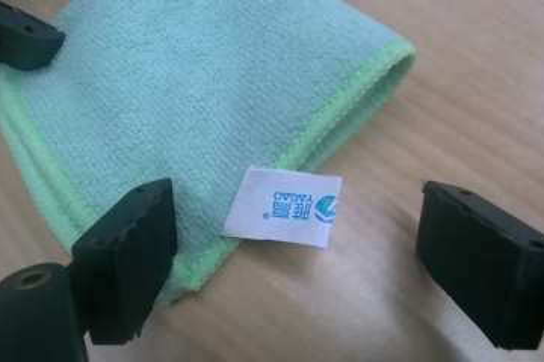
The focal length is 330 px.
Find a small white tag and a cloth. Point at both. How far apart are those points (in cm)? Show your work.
Small white tag: pixel (286, 201), depth ≈ 9.7 cm
Cloth: pixel (189, 91), depth ≈ 10.2 cm
Difference in the image plane ≈ 4.5 cm
Depth difference = 10.2 − 9.7 = 0.5 cm
Total distance = √(difference in the image plane² + depth difference²) = √(4.5² + 0.5²) = 4.5 cm
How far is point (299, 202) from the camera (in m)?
0.092
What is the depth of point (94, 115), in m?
0.106
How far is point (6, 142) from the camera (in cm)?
12.7
